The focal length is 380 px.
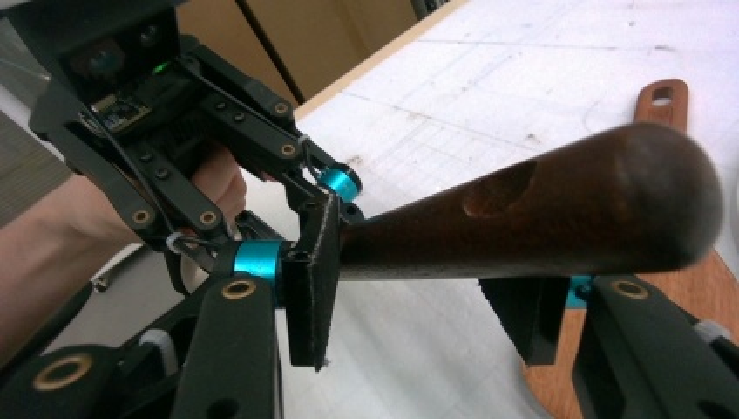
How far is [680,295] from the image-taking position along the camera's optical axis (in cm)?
14.7

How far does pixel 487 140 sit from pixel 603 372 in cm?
24.0

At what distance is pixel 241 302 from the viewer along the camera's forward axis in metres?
0.063

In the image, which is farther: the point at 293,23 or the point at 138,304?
the point at 293,23

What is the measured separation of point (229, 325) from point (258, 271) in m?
0.019

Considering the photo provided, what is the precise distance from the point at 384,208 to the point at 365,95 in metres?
0.226

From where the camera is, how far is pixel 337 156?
37.8 centimetres

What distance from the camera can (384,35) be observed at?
1.984 m

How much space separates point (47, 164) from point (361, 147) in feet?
8.914

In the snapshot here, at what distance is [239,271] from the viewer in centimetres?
7.6

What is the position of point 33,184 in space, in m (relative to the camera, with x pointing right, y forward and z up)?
(-2.032, 2.272, 0.146)

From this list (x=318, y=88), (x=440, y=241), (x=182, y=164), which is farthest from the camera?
(x=318, y=88)

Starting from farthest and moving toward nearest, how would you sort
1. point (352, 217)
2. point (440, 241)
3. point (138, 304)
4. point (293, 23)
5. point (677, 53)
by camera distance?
1. point (293, 23)
2. point (138, 304)
3. point (677, 53)
4. point (352, 217)
5. point (440, 241)

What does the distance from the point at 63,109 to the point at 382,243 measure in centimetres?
14.0

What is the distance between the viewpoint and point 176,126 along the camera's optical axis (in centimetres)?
16.0

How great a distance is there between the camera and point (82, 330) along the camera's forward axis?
173.0 centimetres

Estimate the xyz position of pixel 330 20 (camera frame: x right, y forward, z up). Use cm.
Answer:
(-19.3, 184.0, 91.7)

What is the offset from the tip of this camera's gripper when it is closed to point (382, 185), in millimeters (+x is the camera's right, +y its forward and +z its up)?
(1, 192, 25)

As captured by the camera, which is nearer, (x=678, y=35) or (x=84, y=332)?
(x=678, y=35)

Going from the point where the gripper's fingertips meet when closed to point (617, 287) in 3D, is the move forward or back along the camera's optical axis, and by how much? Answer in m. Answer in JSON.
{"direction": "back", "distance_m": 0.044}

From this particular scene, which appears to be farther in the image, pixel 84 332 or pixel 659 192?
pixel 84 332

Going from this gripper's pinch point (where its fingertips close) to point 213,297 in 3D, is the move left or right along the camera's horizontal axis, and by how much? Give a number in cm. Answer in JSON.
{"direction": "left", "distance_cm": 3.5}

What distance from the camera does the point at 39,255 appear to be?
0.221 metres

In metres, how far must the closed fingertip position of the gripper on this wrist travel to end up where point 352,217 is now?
0.033

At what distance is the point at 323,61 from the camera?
1910 millimetres

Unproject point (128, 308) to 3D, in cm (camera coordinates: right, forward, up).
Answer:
(-109.3, 170.0, -45.0)

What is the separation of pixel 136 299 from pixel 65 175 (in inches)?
47.00
